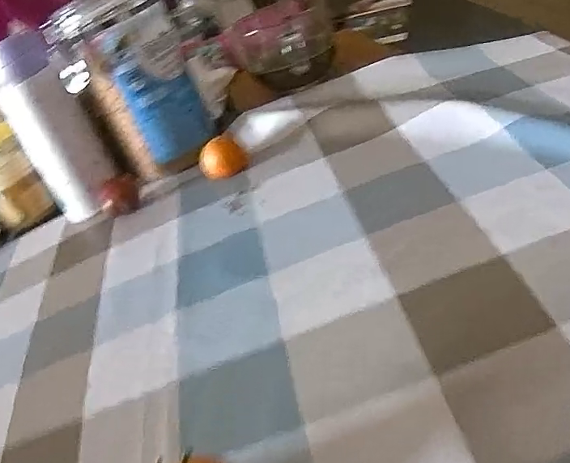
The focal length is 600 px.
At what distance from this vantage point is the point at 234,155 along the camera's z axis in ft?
1.639

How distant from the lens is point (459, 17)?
2.214 feet

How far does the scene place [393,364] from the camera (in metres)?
0.273

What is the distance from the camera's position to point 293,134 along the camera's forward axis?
0.523 meters

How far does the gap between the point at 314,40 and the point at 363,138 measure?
0.369 feet

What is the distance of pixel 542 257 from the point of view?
295 millimetres

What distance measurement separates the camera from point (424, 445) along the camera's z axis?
22.9 centimetres

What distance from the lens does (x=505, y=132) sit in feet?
1.333

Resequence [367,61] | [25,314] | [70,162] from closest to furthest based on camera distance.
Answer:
[25,314] < [70,162] < [367,61]

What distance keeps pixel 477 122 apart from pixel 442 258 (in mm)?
152

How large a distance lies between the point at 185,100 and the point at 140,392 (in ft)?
0.975

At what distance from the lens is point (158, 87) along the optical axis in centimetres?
51.5

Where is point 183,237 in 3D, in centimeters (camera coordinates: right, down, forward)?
(-7.6, 0.4, 45.0)

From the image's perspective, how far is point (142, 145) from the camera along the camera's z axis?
0.539 metres

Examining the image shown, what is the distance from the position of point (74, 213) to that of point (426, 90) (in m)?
0.342

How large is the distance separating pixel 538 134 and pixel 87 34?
365 mm

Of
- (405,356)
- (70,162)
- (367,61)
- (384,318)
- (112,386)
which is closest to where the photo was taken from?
(405,356)

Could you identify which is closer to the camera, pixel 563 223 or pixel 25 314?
pixel 563 223

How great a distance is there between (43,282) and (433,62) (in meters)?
0.405

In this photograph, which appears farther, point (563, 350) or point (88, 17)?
point (88, 17)

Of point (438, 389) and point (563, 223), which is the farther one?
point (563, 223)

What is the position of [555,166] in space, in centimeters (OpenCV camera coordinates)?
(16.9, -4.7, 35.7)

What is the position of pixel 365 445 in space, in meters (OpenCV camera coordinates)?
(0.034, 0.089, 0.240)
